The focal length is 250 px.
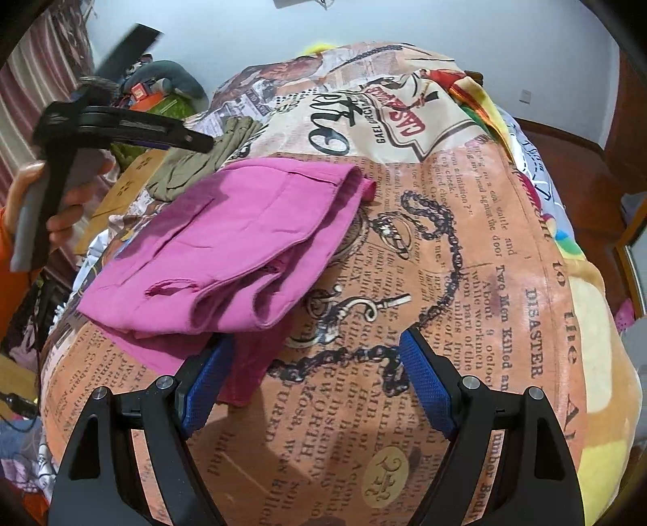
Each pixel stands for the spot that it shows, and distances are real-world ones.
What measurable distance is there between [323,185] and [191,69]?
5.974 feet

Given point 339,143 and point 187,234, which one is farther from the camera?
point 339,143

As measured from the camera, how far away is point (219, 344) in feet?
0.32

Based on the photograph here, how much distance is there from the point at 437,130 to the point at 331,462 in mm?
347

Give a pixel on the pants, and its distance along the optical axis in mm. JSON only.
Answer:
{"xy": [227, 239], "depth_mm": 141}

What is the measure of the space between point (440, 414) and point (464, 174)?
0.25 metres

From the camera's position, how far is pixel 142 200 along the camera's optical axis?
44.9 centimetres

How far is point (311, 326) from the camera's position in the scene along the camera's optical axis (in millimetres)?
146

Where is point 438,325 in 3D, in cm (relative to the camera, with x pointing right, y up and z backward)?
(9.1, -4.3, -16.5)

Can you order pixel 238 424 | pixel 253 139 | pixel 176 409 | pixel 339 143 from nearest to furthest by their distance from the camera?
pixel 176 409 < pixel 238 424 < pixel 339 143 < pixel 253 139

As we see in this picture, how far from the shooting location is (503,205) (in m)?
0.18

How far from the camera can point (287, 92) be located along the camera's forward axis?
54.5cm

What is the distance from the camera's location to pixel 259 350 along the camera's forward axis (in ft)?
0.41

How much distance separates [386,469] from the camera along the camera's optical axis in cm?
10.7

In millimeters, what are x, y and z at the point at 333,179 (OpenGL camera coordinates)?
(13, 64, -174)

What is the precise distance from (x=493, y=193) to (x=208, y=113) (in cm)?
78.8

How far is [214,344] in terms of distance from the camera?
0.10 metres

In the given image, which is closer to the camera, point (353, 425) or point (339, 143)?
point (353, 425)
